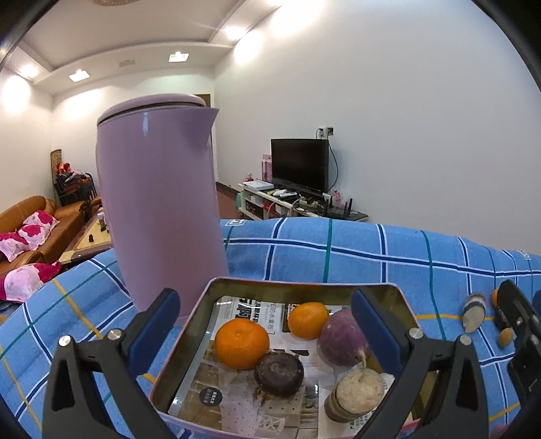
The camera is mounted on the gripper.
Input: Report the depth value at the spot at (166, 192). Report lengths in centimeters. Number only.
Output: 15.6
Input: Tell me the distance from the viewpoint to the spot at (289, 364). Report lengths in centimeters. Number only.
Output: 13.6
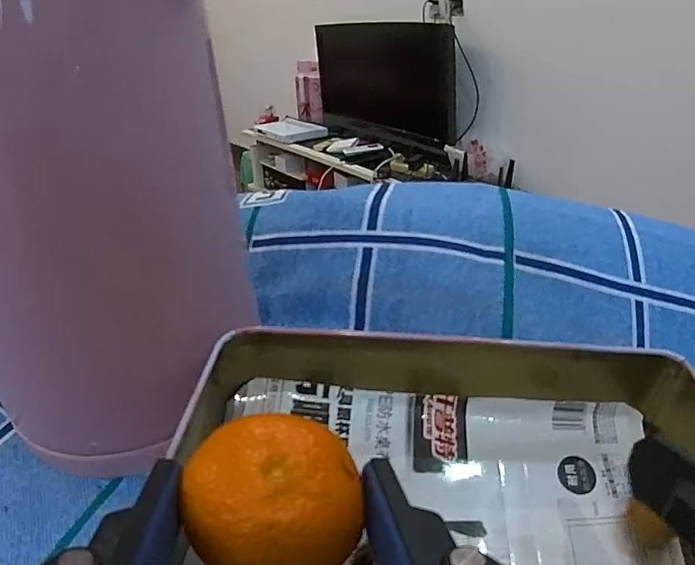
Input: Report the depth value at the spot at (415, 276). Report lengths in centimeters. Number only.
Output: 24.3
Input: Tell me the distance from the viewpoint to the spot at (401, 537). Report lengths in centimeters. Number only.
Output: 8.2
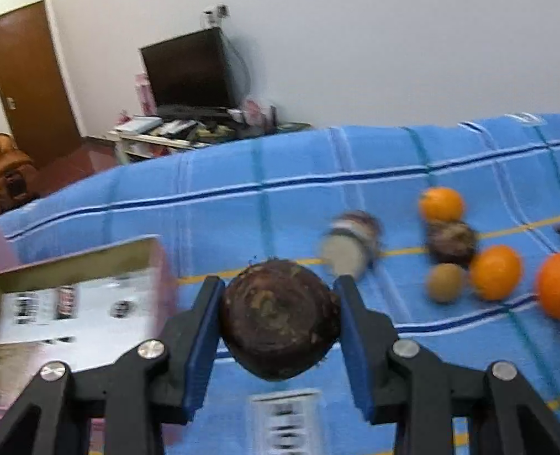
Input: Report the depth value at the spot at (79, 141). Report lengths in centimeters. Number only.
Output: 371.7
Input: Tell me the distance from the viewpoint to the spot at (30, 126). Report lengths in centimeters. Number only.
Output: 312.0
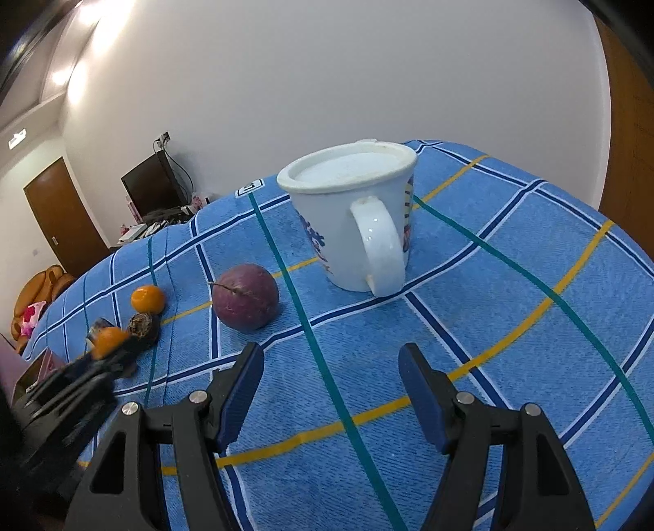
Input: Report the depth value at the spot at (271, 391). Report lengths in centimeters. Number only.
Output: 14.6
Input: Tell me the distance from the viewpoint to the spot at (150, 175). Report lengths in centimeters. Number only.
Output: 135.8
